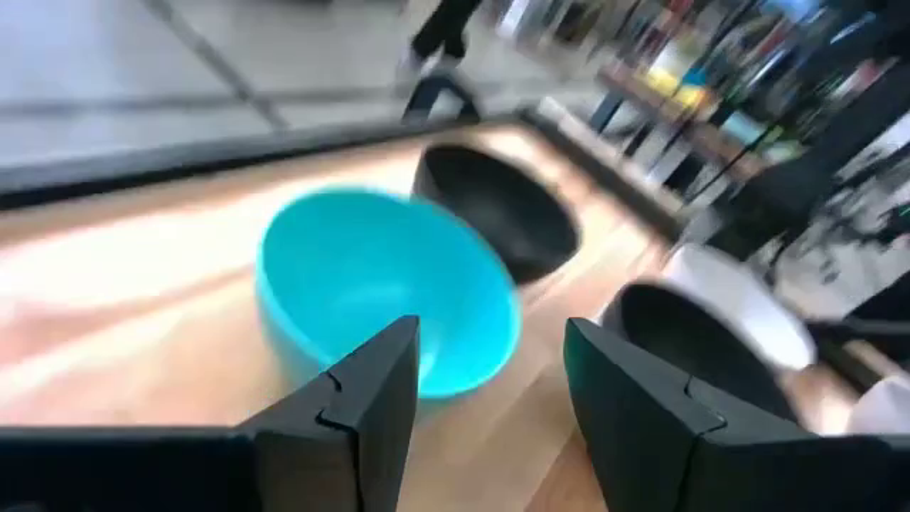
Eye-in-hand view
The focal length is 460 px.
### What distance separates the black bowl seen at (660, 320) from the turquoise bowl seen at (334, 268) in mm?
258mm

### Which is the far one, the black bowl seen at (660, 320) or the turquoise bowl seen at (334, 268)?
The farther one is the black bowl.

